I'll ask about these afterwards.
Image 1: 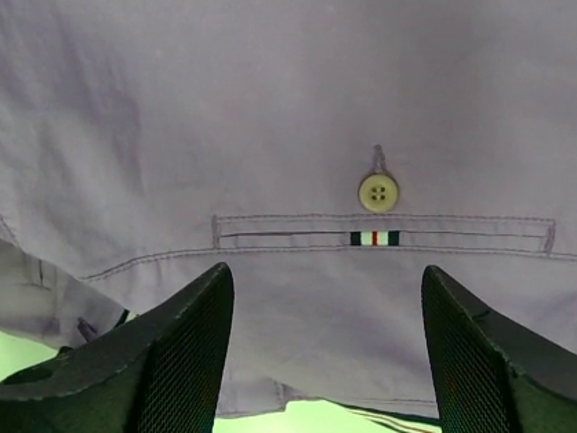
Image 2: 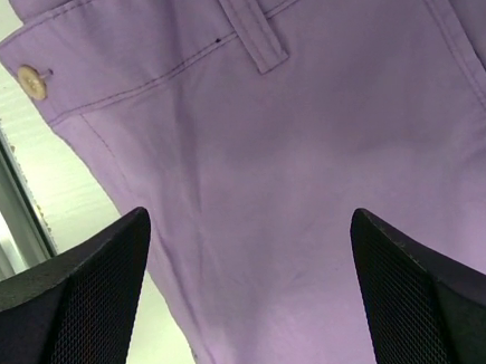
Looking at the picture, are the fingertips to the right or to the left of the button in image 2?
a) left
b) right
b

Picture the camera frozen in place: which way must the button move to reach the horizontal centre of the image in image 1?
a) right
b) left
b

